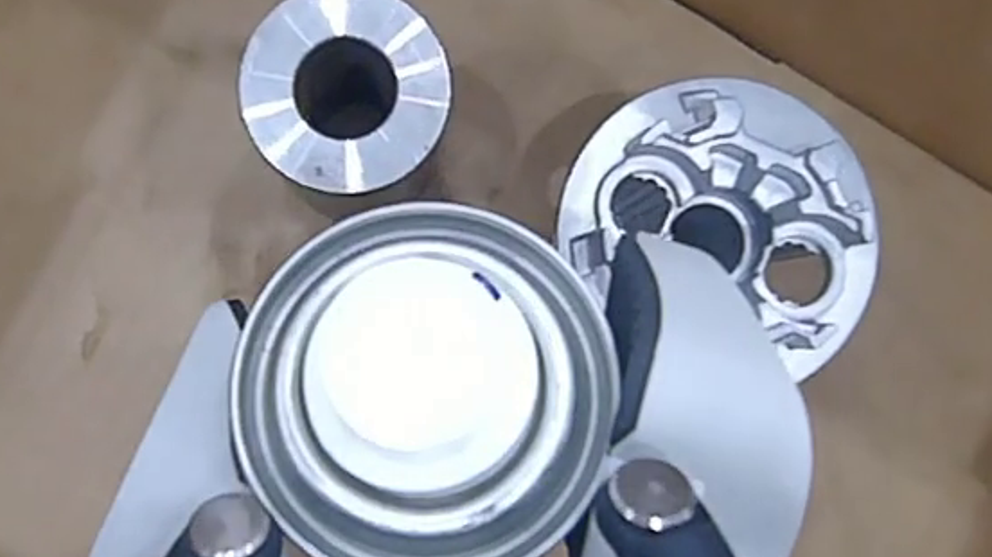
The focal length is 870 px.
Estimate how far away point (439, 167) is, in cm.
21.1
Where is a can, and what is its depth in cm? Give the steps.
Pixel: (425, 468)
Opposite edges: (236, 357), (608, 439)
Apparent size = sqrt((608 - 236)^2 + (439 - 357)^2) = 381 px
Physical size ≈ 3.8 cm
Depth = focal length * physical size / apparent size = 870 * 3.8 / 381 = 8.7 cm
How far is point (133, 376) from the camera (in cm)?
20.7
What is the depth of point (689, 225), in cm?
16.1
